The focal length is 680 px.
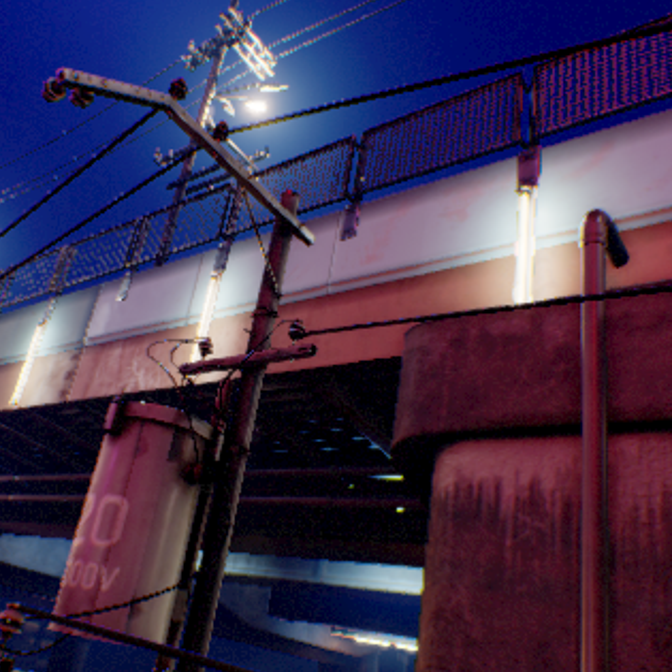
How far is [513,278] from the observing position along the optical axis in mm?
8095

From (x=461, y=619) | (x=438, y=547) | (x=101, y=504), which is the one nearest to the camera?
(x=101, y=504)

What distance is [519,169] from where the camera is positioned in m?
8.69

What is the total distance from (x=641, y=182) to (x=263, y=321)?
4.38 m

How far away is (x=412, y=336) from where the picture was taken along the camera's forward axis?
24.6 ft

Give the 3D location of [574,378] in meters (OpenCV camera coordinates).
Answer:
(2.03, 0.39, 6.24)

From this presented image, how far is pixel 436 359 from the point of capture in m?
7.10

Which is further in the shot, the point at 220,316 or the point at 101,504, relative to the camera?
the point at 220,316

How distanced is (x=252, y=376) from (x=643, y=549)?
3346 mm

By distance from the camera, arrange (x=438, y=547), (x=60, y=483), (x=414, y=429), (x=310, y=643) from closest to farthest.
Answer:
(x=438, y=547) → (x=414, y=429) → (x=60, y=483) → (x=310, y=643)

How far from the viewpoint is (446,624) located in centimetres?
590

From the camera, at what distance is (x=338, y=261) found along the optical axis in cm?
975

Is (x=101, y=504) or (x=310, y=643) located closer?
(x=101, y=504)

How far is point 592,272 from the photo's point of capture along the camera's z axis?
21.0 feet

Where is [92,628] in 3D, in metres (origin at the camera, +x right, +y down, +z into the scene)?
(-1.17, 1.40, 3.08)

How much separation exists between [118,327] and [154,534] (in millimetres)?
8312

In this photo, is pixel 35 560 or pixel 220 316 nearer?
pixel 220 316

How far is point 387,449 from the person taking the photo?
11115 mm

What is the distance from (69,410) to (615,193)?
35.0 feet

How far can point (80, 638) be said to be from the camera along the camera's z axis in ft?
169

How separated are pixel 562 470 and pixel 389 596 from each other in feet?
42.9

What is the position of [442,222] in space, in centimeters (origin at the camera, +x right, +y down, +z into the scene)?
(129, -142, 902)

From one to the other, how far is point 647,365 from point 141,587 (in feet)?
14.3
